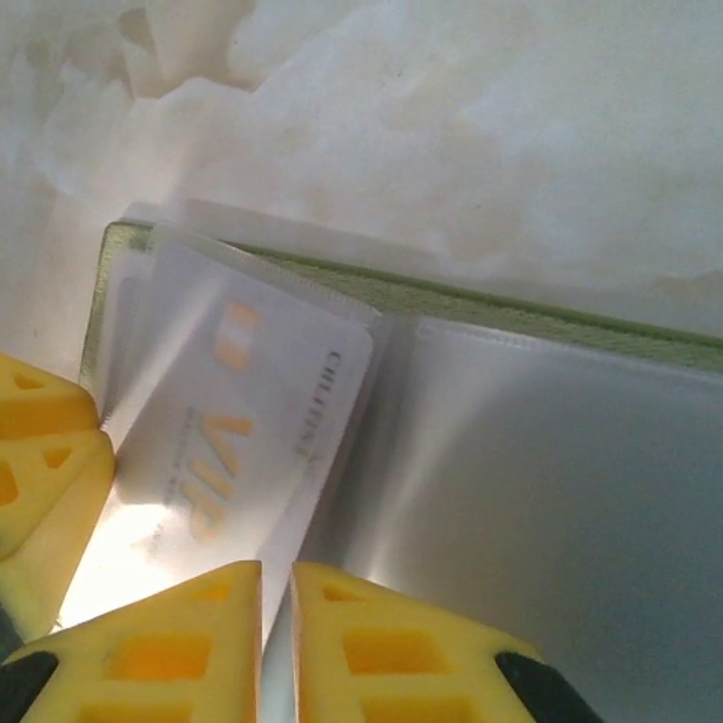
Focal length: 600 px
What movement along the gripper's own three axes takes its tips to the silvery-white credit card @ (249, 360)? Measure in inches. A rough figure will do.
0 in to the left / 1 in up / 1 in forward

